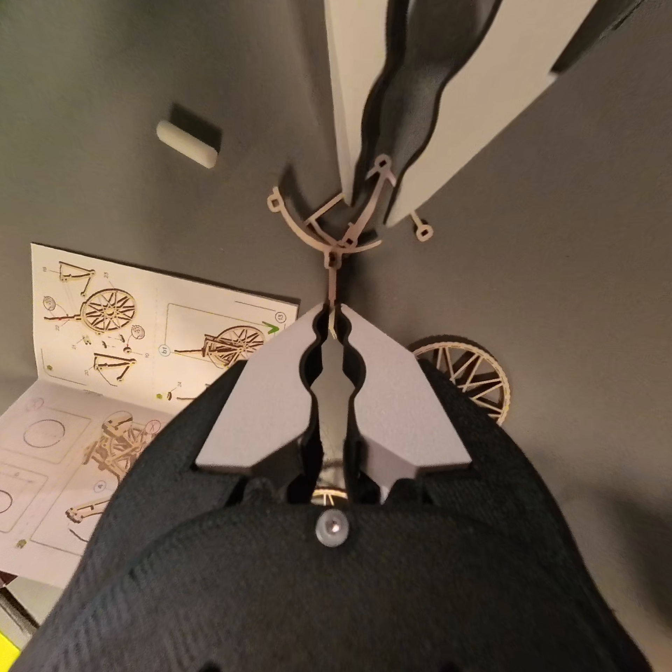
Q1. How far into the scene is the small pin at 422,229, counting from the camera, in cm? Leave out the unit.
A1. 13.5

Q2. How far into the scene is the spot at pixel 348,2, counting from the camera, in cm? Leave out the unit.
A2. 7.6

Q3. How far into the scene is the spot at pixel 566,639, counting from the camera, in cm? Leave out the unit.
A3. 3.9

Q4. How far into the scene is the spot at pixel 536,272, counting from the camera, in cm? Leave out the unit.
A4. 13.8

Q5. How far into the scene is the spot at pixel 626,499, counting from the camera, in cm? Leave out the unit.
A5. 15.7

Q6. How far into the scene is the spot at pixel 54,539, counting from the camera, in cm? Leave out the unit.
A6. 14.1

